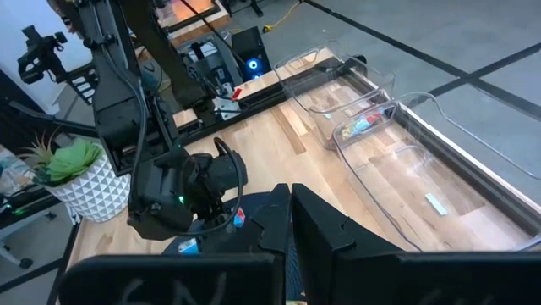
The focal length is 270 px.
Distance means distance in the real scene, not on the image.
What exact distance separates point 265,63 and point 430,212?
72.95 inches

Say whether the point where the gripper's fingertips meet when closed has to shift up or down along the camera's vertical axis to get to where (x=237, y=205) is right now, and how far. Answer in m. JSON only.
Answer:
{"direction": "down", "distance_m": 0.056}

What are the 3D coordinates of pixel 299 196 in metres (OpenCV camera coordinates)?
(0.010, 0.015, 0.090)

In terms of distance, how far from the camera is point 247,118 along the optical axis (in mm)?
724

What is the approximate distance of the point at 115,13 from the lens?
336 mm

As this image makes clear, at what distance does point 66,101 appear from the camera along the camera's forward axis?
11.512 feet

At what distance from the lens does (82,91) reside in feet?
5.330

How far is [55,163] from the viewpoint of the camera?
53.1cm

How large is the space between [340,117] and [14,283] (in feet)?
7.526

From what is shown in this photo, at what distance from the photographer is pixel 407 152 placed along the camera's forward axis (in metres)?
0.486

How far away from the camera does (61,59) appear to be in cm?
174.1

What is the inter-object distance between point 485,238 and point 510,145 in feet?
4.514

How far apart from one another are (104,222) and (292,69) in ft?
2.060

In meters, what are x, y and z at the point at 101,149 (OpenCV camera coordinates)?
(-0.352, 0.000, 0.578)

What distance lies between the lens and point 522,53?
1.790 m

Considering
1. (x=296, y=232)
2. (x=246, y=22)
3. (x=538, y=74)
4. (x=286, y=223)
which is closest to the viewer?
(x=286, y=223)

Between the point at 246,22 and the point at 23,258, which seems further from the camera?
the point at 246,22

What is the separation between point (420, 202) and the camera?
41.6 centimetres

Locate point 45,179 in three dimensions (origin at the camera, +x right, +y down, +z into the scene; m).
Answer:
(-0.428, 0.057, 0.522)

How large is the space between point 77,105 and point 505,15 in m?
4.380

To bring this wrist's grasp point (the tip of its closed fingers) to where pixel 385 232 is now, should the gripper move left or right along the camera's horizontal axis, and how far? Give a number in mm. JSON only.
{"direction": "right", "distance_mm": 161}

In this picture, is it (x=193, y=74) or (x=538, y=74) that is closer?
(x=193, y=74)

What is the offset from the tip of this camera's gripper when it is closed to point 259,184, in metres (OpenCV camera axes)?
(-0.027, 0.049, 0.435)

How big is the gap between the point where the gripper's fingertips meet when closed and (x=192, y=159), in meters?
0.286

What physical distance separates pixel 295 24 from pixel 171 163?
3.454 metres

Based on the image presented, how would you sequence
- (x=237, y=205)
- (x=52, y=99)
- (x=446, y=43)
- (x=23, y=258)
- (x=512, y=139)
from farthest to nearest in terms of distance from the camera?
(x=52, y=99) > (x=446, y=43) > (x=23, y=258) > (x=512, y=139) > (x=237, y=205)

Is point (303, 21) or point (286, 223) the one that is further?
point (303, 21)
